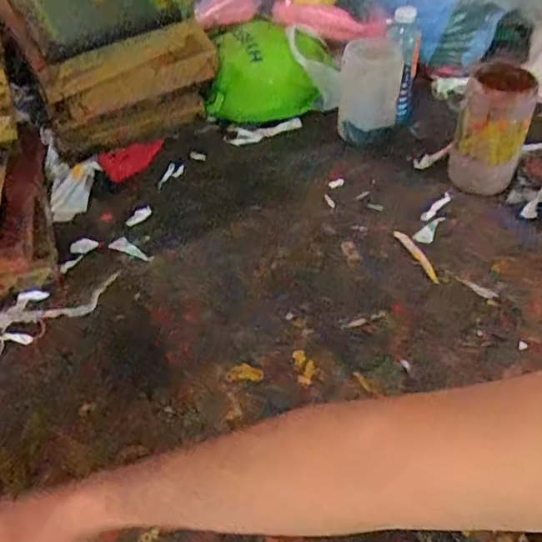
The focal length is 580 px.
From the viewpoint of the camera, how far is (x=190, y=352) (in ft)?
2.190

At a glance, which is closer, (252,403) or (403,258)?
(252,403)

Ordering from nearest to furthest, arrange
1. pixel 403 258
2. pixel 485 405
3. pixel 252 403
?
pixel 485 405 < pixel 252 403 < pixel 403 258

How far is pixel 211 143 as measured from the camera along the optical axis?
37.13 inches

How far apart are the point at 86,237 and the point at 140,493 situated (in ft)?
1.505

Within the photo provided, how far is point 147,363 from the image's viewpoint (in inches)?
26.15

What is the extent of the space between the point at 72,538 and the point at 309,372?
297mm

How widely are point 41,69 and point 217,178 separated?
0.279 m

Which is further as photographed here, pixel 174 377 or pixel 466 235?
pixel 466 235

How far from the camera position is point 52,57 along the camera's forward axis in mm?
760

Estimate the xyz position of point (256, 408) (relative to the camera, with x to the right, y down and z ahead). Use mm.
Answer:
(-16, 146, 618)

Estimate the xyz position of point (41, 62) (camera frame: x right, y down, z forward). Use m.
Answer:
(-0.305, -0.276, 0.767)

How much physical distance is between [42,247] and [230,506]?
0.477 metres

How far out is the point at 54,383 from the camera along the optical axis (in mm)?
646

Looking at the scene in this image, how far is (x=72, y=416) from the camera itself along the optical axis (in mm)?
616

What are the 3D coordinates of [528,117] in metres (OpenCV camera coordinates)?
(0.340, -0.202, 0.765)

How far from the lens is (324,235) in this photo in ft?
2.614

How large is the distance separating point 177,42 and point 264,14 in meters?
0.170

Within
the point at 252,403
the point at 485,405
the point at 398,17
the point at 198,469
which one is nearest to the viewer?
the point at 485,405

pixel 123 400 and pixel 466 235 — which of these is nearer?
pixel 123 400

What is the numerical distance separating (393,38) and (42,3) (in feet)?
1.717

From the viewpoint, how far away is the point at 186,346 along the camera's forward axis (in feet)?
2.213

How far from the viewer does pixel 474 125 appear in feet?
2.531
